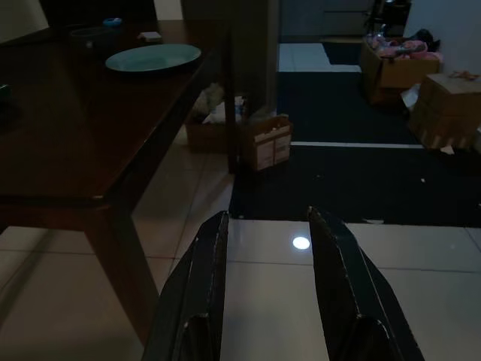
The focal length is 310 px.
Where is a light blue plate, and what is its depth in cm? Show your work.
Location: (149, 58)
Edges: (105, 63), (201, 52)
Apparent span = √((201 - 105)² + (63 - 52)²) = 97 px
Actual span ≈ 21.5 cm
Distance from the camera = focal length · actual span / apparent span = 310 · 21.5 / 97 = 68.7 cm
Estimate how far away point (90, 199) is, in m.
0.332
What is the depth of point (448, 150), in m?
1.545
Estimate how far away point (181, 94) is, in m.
0.563
